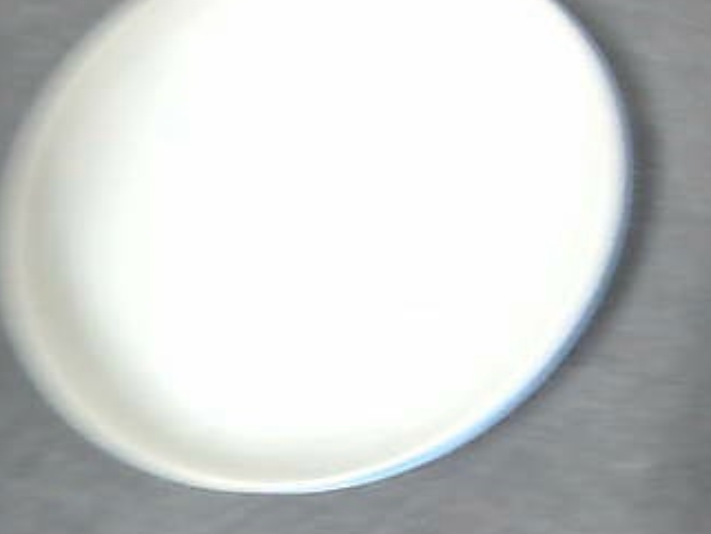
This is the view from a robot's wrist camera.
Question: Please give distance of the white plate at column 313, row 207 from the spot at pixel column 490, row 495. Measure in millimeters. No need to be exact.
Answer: 122 millimeters

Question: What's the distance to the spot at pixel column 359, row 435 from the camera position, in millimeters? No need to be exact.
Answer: About 319 millimeters.

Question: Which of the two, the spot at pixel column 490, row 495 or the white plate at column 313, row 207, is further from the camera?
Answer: The white plate at column 313, row 207 is farther.

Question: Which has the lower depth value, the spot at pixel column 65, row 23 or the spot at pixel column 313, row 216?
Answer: Pretty sure it's the spot at pixel column 313, row 216.

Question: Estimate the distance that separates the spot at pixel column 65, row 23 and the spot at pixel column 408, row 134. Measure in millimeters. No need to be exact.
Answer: ~160 millimeters

